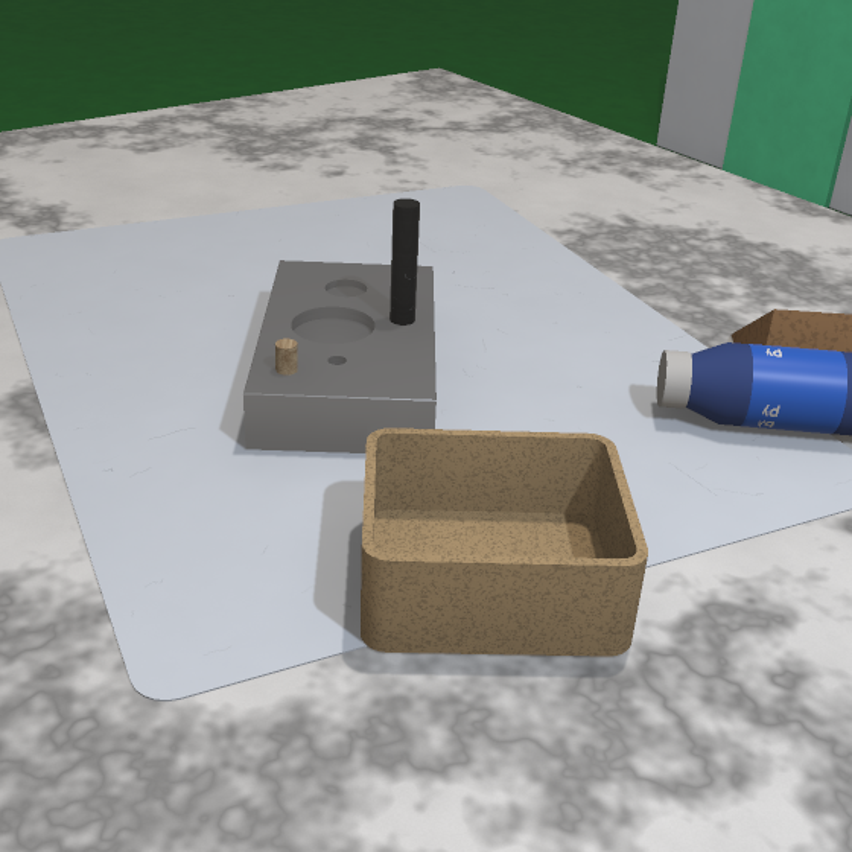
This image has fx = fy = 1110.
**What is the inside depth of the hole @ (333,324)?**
0.7 cm.

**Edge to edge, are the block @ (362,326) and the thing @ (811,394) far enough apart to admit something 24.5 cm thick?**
No.

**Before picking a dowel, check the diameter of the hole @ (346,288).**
2.4 cm.

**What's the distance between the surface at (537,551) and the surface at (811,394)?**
17.9 cm.

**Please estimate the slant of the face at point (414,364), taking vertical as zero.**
90°.

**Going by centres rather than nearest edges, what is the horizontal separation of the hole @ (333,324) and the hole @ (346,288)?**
4.8 cm.

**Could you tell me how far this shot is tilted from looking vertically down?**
59°.

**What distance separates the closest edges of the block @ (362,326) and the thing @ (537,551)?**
4.8 cm.

